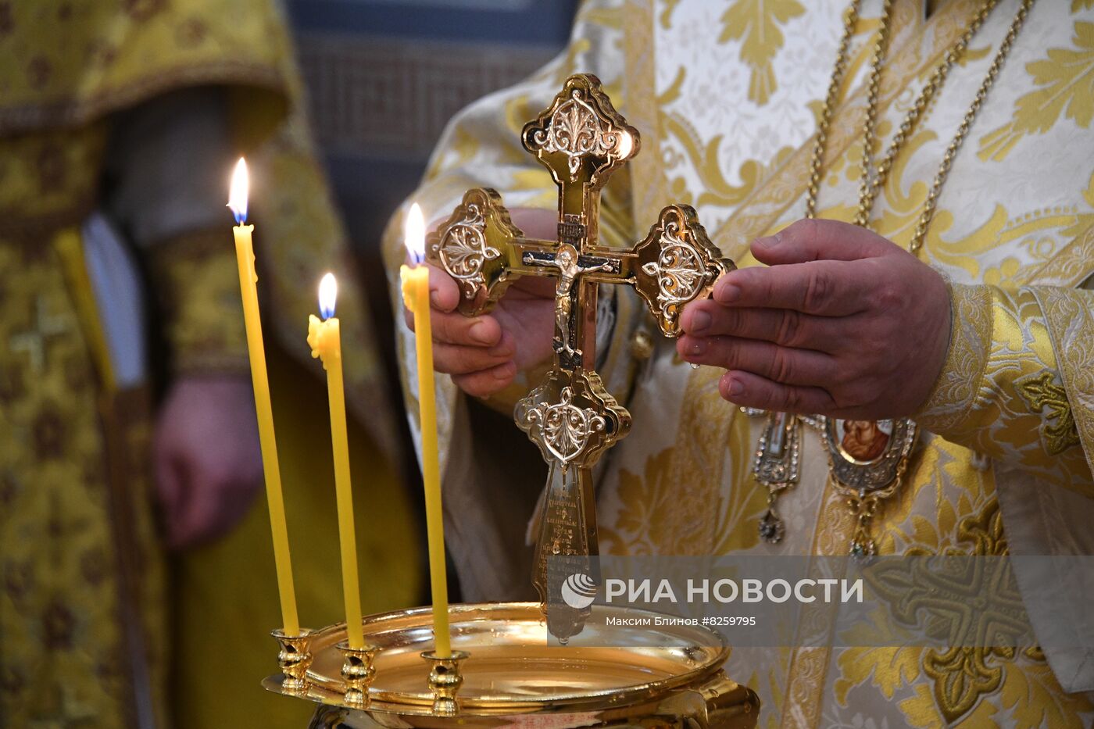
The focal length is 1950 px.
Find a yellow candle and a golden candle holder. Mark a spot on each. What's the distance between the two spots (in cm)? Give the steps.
Yellow candle: at (264, 398), depth ≈ 115.4 cm
Golden candle holder: at (525, 672), depth ≈ 125.8 cm
Difference across the image ≈ 23.5 cm
Depth difference = 125.8 - 115.4 = 10.4 cm
Distance = sqrt(difference across the image^2 + depth difference^2) = sqrt(23.5^2 + 10.4^2) = 25.7 cm
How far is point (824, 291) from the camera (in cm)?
138.3
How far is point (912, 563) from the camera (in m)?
1.673
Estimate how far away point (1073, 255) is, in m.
1.660
